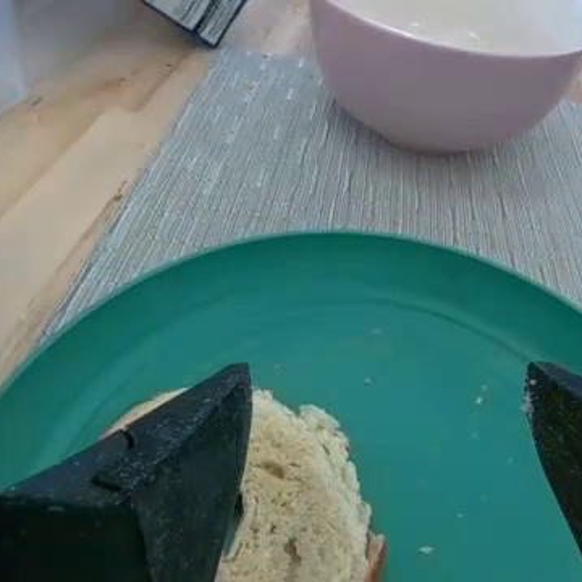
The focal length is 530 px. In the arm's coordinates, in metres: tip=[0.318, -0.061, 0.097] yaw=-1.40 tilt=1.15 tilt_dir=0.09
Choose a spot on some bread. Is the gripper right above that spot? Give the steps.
Bread: pixel (303, 539)
Spot straight below the gripper: (340, 519)
Error right in the image ≈ -0.010 m
Error up in the image ≈ -0.005 m
Image right, in the arm's axes = (cos(yaw), sin(yaw)) = (cos(-1.40), sin(-1.40)) = (0.170, -0.985)
Image up, in the arm's axes = (-sin(yaw), cos(yaw)) = (0.985, 0.170)
Move = error right × image right + error up × image up = -0.010 × (0.170, -0.985) + (-0.005) × (0.985, 0.170) = (-0.007, 0.009) m
Target = tip + move = (0.318, -0.061) + (-0.007, 0.009) = (0.311, -0.052) m
Length of the move = √((-0.007)² + 0.009²) = 0.011 m
Lined up (within 0.02 m)? 0.011 < 0.02, so yes
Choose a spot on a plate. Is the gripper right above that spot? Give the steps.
Plate: pixel (387, 330)
Spot straight below the gripper: (340, 519)
Error right in the image ≈ 0.024 m
Error up in the image ≈ 0.091 m
Image right, in the arm's axes = (cos(yaw), sin(yaw)) = (cos(-1.40), sin(-1.40)) = (0.170, -0.985)
Image up, in the arm's axes = (-sin(yaw), cos(yaw)) = (0.985, 0.170)
Move = error right × image right + error up × image up = 0.024 × (0.170, -0.985) + 0.091 × (0.985, 0.170) = (0.094, -0.008) m
Target = tip + move = (0.318, -0.061) + (0.094, -0.008) = (0.412, -0.069) m
Length of the move = √(0.094² + (-0.008)²) = 0.094 m
Lined up (within 0.02 m)? 0.094 ≥ 0.02, so no
